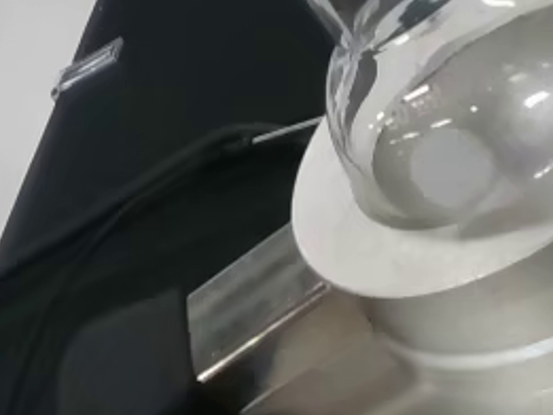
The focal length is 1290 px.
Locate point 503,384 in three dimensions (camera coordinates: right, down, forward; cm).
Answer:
(3.4, 2.7, 19.4)

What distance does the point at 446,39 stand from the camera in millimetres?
185

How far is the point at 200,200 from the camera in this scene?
0.51 meters

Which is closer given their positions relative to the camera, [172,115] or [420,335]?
[420,335]

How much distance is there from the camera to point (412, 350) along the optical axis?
0.663ft

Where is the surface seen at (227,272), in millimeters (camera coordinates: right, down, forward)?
(-9, 12, 237)

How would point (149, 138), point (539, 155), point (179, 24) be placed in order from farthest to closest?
1. point (179, 24)
2. point (149, 138)
3. point (539, 155)

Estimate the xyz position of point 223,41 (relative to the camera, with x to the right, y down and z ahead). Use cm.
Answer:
(-2.4, -7.6, 59.6)

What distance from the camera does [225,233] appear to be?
48.1 cm

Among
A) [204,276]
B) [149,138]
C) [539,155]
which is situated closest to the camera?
[539,155]

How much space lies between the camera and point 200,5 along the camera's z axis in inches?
25.16

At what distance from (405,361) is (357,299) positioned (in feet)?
0.06

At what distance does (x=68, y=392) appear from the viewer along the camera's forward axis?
241 mm

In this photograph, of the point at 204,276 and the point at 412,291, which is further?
the point at 204,276

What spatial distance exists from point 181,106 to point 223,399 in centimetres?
36.4

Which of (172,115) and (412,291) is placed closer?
(412,291)

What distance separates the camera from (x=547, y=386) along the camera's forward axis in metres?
0.19

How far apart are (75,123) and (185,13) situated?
0.252ft

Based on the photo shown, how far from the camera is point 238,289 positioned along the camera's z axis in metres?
0.23

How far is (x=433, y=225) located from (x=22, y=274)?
1.313ft

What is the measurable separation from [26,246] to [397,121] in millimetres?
415

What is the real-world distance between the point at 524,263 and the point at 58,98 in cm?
52.4

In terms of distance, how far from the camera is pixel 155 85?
0.61m
